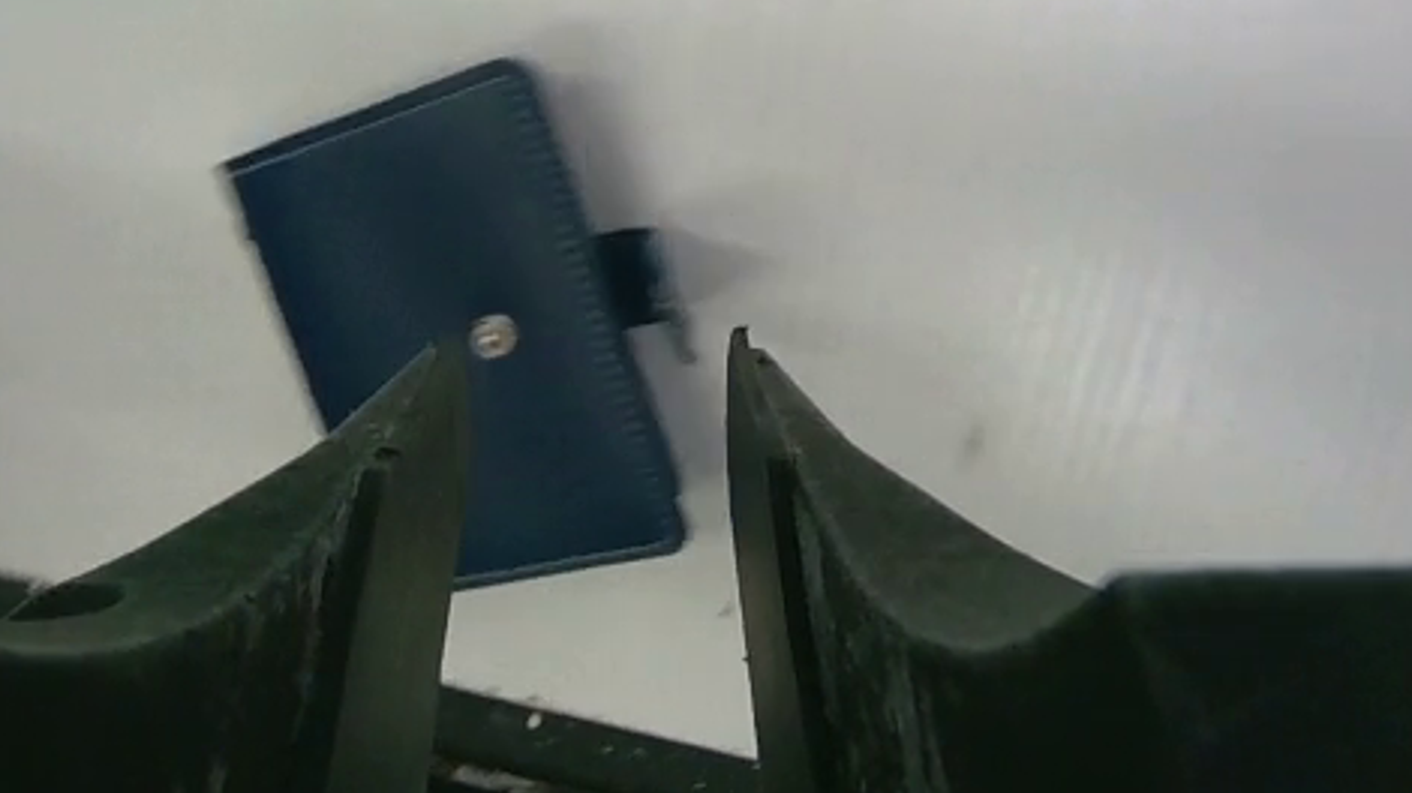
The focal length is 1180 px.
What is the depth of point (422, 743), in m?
0.12
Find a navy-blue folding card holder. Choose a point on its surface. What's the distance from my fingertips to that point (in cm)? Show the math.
Where the fingertips would meet: pixel (593, 379), depth ~ 14.9 cm
Navy-blue folding card holder: pixel (416, 223), depth ~ 23.8 cm
Ahead = object depth - fingertip depth = 23.8 - 14.9 = 8.9 cm
Right of the fingertips ~ -4.0 cm
Down from the fingertips ~ -1.9 cm
Distance = sqrt(ahead**2 + right**2 + down**2) = sqrt(8.9**2 + (-4.0)**2 + (-1.9)**2) = 9.9 cm
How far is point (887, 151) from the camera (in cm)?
24.3
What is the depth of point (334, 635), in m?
0.09
